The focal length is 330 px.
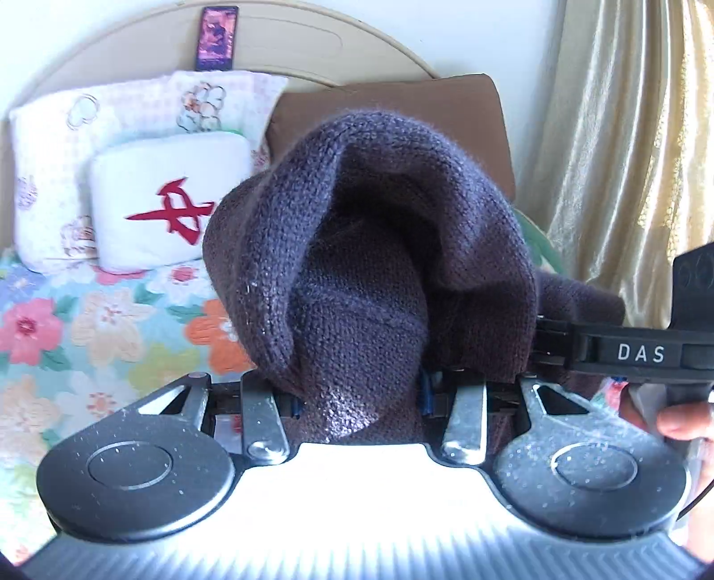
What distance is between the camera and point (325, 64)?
2.213ft

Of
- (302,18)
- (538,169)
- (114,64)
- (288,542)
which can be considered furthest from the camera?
(538,169)

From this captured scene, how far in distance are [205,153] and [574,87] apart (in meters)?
1.16

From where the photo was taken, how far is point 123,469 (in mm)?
46

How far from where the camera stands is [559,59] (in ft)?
2.86

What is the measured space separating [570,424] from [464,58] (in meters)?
1.06

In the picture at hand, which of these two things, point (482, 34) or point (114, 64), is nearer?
point (114, 64)

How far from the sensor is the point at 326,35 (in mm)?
633

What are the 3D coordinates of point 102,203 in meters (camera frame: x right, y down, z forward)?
(-0.481, -0.137, 0.472)

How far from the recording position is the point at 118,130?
0.49m

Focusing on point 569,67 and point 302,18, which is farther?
point 569,67

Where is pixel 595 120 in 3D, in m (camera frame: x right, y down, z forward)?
(0.776, -0.521, 0.814)

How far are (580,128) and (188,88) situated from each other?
1154mm

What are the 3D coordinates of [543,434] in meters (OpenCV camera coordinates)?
(0.041, 0.036, 0.061)

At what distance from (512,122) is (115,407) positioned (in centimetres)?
132.8

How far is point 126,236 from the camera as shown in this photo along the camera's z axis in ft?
1.66

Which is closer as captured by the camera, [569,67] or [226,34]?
[226,34]

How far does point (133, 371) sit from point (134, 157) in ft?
1.24

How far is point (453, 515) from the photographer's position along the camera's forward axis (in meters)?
0.04

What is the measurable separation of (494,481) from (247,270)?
71 millimetres

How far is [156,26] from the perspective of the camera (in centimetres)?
45.5

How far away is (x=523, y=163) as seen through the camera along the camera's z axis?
1.13 meters

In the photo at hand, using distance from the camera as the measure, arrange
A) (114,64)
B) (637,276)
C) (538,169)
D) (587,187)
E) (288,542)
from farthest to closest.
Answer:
(538,169), (587,187), (637,276), (114,64), (288,542)
